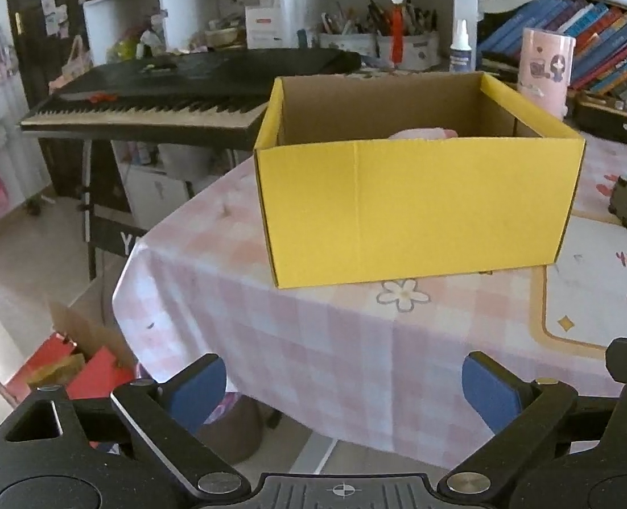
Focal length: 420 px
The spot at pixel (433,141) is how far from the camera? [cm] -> I'd say 25.6 centimeters.
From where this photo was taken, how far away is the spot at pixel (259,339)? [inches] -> I'd estimate 14.9 inches.
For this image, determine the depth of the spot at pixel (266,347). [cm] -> The spot at pixel (266,347) sits about 38.0 centimeters away.
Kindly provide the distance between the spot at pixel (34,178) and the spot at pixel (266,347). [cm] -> Somewhere around 244.8 centimeters.
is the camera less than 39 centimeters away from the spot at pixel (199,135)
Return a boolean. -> false
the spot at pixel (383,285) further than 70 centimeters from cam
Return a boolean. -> false
